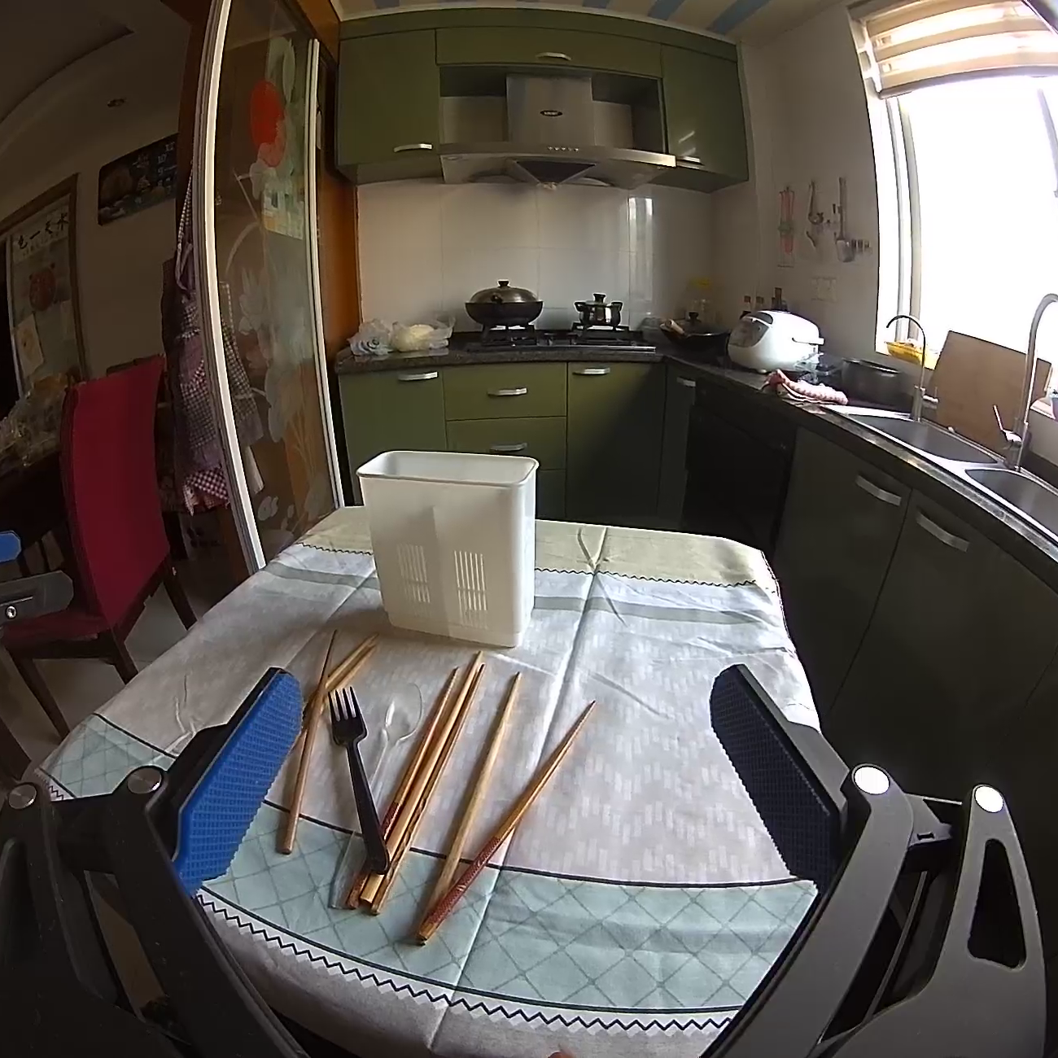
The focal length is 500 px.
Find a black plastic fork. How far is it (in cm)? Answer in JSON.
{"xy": [347, 721], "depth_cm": 36.0}
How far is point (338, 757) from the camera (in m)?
0.332
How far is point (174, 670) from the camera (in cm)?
40.6
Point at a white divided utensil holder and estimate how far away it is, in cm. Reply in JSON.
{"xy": [452, 519], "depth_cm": 39.2}
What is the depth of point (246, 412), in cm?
106.6
